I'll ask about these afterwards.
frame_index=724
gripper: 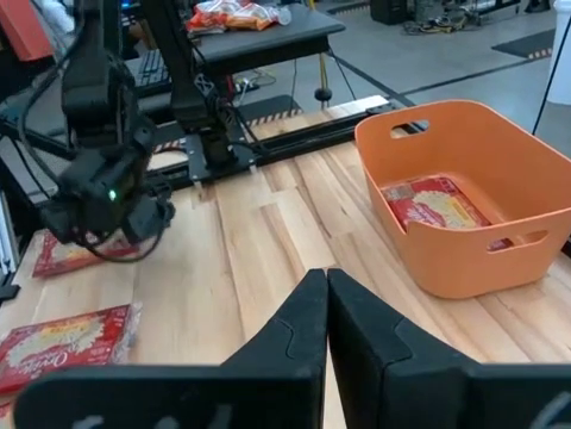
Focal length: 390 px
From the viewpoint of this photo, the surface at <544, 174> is 42 cm away.
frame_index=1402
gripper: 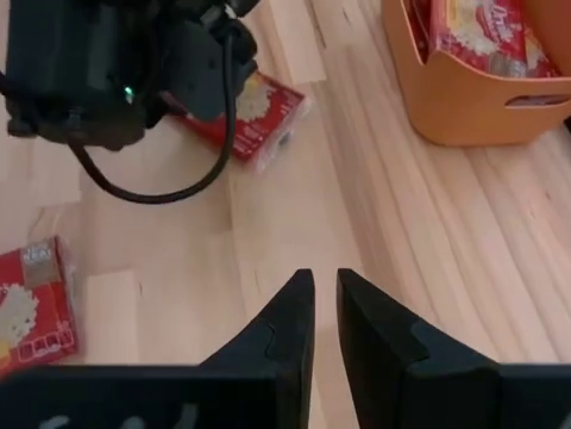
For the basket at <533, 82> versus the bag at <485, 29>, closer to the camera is the basket.
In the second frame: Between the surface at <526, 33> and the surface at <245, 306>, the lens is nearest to the surface at <245, 306>.
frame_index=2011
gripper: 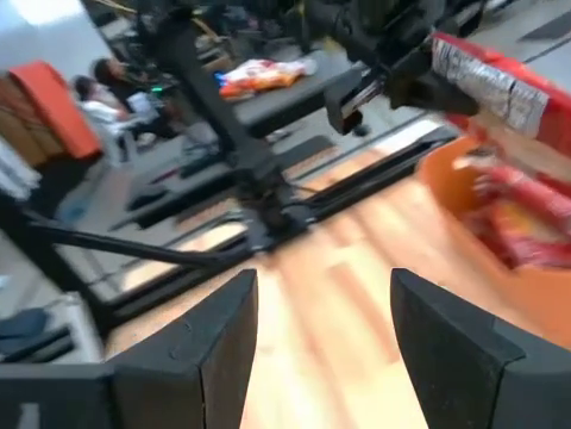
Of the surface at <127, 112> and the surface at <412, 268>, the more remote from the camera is the surface at <127, 112>.
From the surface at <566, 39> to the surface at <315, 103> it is 304 cm.
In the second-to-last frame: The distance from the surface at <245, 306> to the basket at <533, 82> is 29 cm.
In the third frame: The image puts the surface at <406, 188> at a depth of 68 cm.
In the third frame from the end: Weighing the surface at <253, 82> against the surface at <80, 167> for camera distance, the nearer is the surface at <80, 167>.
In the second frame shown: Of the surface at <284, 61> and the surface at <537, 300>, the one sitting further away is the surface at <284, 61>.
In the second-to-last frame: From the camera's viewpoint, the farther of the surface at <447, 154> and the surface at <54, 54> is the surface at <447, 154>.
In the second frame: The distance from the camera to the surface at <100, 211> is 36 cm.
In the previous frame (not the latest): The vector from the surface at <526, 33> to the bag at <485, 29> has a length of 5 cm.
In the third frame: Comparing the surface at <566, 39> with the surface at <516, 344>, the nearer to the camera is the surface at <516, 344>.
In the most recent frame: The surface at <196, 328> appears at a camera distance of 7 cm.
